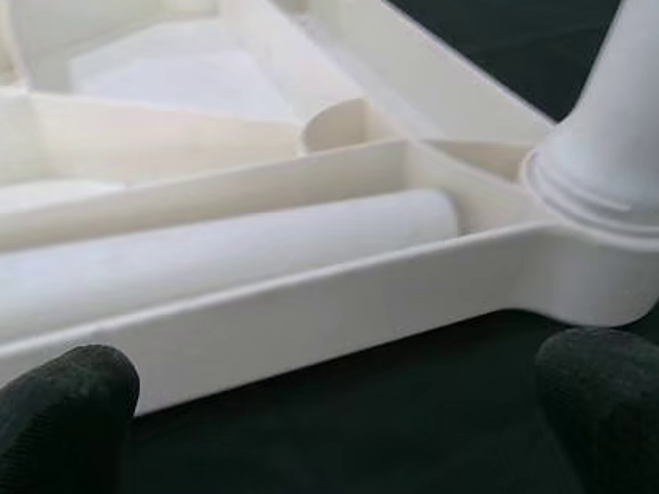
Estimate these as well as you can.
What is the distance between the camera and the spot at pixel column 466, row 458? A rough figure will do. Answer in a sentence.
The camera is 17 cm from the spot at pixel column 466, row 458.
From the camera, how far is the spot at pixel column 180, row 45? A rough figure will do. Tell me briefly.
Looks like 33 cm.
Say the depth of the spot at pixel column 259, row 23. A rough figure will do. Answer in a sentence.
Its depth is about 32 cm.
